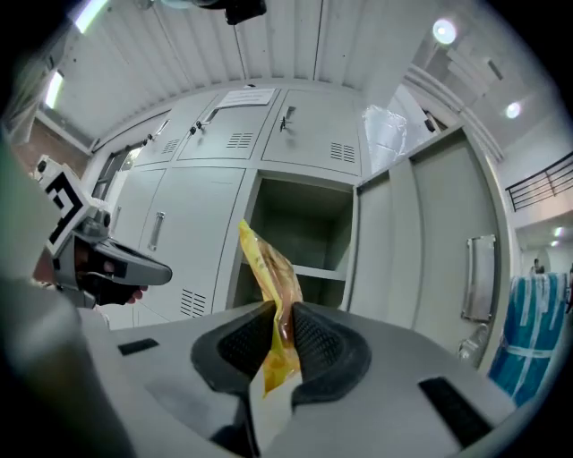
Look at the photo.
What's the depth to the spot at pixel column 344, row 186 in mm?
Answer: 309mm
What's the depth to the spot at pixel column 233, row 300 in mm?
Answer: 272mm
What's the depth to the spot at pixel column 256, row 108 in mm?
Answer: 364mm
